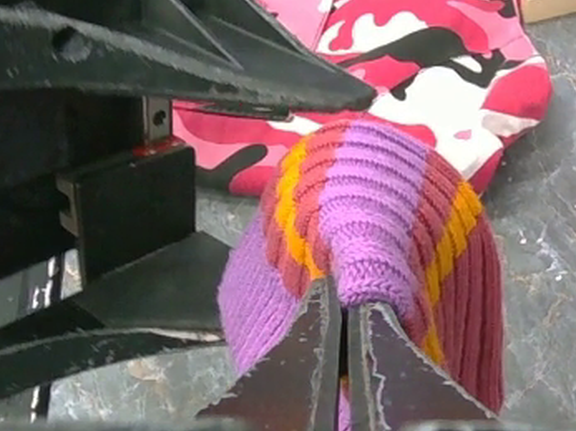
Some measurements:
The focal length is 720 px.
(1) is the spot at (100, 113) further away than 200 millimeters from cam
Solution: Yep
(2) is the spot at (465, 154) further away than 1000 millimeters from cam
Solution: Nope
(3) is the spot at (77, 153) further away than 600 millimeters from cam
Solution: Nope
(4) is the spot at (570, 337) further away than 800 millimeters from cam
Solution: Nope
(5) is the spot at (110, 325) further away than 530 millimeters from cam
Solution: Nope
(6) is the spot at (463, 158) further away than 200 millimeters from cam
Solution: Yep
